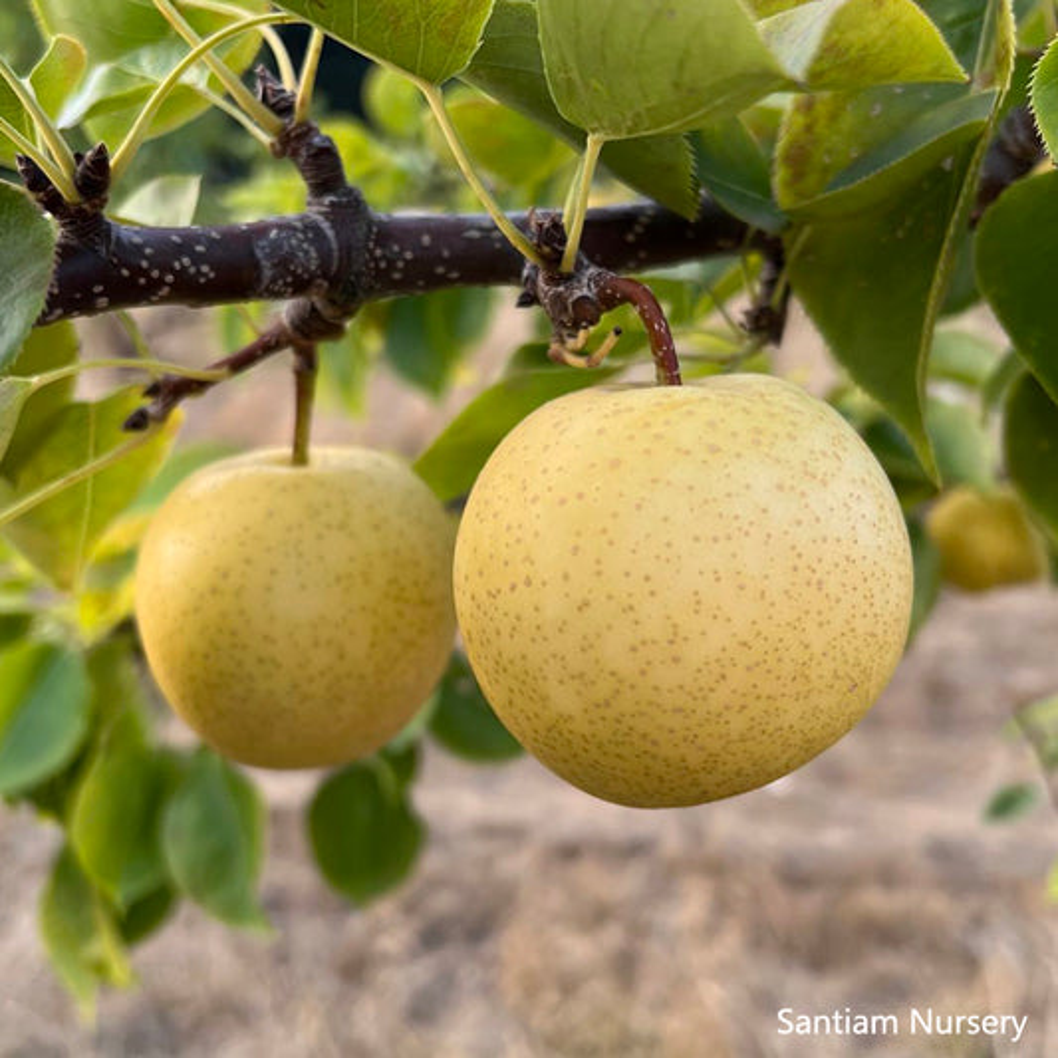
width of the small asian pear located at (681, 586) (millimeters)? Format: JSON -> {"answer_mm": 72}
Which has the larger depth value, the small asian pear located at (681, 586) or the green leaf located at (886, 290)? Format: JSON -> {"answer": "green leaf"}
the pear stem located at (304, 401), width
Answer in millimeters. Format: JSON -> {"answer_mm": 4}
